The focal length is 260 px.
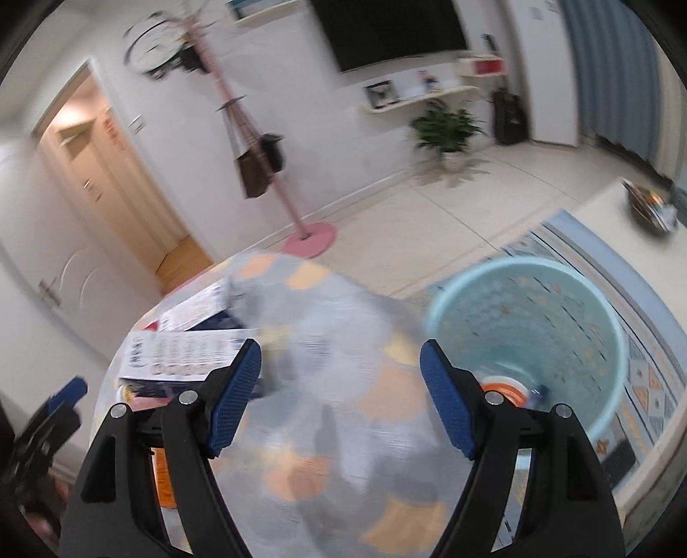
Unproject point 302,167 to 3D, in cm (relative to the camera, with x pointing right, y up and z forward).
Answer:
(-26.1, 71.8, 157.8)

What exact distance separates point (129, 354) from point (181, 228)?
324.2cm

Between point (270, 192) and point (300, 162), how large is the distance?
0.274m

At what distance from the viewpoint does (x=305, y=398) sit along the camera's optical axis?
7.94 inches

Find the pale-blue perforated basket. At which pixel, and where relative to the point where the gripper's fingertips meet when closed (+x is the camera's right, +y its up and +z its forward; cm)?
[528, 326], offset (30.5, -4.1, 22.6)

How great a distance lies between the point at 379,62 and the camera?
3.952 feet

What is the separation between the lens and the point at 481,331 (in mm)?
382

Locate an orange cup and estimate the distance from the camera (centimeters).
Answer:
(505, 384), 34.9 centimeters

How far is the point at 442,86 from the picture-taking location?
1.430 m

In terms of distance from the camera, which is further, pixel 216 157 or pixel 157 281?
pixel 157 281

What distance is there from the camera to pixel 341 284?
271mm

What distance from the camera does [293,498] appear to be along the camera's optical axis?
145 mm

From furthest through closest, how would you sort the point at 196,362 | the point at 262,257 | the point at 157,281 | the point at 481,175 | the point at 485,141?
1. the point at 157,281
2. the point at 485,141
3. the point at 481,175
4. the point at 262,257
5. the point at 196,362

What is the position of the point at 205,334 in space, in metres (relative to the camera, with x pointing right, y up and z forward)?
(-0.123, -0.050, 0.211)

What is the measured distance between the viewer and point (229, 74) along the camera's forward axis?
106.6 cm

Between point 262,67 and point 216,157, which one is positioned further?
point 216,157

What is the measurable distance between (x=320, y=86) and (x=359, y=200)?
850 mm

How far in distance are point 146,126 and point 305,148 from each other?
105.8 cm

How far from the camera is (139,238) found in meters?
2.364
